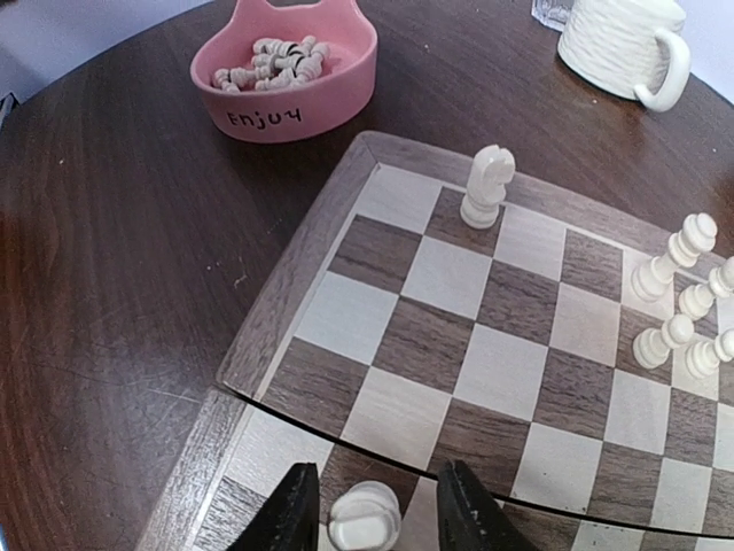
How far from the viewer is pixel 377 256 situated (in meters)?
0.16

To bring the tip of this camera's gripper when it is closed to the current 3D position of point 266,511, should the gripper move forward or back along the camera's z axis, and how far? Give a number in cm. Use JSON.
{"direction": "back", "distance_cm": 2.4}

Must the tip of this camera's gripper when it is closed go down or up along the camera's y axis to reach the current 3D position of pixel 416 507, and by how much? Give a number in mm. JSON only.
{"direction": "down", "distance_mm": 22}

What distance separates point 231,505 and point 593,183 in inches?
9.78

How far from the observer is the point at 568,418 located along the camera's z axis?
0.401 feet

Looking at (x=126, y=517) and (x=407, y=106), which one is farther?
(x=407, y=106)

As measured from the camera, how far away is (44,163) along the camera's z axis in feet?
0.79

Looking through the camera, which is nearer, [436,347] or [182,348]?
[436,347]

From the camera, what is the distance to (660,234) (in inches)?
6.36

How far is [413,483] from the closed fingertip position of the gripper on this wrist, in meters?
0.03

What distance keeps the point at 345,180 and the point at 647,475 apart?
181 millimetres

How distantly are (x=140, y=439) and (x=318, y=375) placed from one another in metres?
0.09

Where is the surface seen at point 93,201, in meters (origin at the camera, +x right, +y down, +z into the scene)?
(-0.189, -0.048, 0.213)

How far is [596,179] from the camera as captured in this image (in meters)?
0.21

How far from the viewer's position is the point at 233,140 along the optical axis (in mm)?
232

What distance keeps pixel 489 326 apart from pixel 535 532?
0.256 ft

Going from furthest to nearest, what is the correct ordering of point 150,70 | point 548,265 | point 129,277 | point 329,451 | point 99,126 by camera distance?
point 150,70
point 99,126
point 129,277
point 548,265
point 329,451

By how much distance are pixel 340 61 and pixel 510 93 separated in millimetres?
127

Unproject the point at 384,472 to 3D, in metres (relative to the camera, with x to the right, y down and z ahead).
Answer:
(0.004, 0.066, 0.117)

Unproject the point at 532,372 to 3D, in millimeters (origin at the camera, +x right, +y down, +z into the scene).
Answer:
(59, 37, 132)

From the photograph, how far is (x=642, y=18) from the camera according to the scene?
193 mm

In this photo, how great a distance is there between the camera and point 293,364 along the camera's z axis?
13.6 centimetres

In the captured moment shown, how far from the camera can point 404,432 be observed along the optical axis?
12.3 cm

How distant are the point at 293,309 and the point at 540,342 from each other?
0.10 metres

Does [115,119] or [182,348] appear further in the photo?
[115,119]

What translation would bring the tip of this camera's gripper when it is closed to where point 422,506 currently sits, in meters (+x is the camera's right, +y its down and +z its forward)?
(0.015, 0.022, 0.019)

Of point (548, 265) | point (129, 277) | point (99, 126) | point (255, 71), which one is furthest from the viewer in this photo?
point (99, 126)
